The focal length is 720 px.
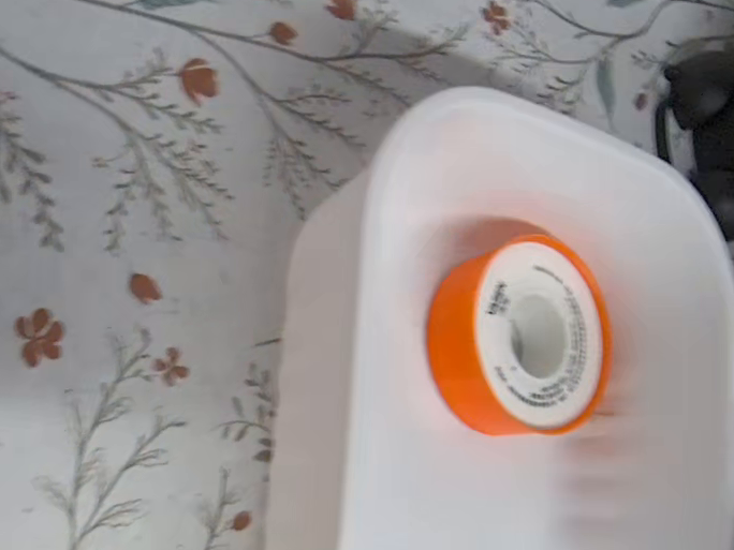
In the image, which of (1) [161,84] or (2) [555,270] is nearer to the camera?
(1) [161,84]

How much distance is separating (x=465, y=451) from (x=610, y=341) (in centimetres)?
6.9

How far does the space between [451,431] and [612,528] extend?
0.07 meters

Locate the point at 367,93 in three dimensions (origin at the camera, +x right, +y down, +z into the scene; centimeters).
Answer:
(-0.4, -6.2, 29.8)

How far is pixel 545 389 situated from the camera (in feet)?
0.95

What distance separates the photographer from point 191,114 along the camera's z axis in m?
0.25

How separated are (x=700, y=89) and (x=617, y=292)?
0.14m

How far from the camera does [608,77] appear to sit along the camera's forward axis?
37.7 cm

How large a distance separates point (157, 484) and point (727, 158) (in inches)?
12.41

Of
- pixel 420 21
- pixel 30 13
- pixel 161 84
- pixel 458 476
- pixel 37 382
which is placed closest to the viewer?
pixel 37 382

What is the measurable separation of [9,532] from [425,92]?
22.2 cm

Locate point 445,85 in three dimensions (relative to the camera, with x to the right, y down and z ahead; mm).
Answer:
(27, -68, 322)

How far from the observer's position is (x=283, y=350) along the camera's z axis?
247 mm

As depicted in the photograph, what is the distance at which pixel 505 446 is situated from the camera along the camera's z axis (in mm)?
299

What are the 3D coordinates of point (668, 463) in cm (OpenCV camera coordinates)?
(10.7, 6.8, 29.2)

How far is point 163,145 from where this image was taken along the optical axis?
246 mm

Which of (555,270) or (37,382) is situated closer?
(37,382)

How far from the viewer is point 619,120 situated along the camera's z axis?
375mm

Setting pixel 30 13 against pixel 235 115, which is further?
pixel 235 115

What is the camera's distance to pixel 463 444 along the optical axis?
286 millimetres

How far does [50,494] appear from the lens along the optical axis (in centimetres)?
19.9

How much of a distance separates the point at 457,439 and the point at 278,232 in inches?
3.98

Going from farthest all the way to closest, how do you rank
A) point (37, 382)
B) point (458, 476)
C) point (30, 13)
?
1. point (458, 476)
2. point (30, 13)
3. point (37, 382)
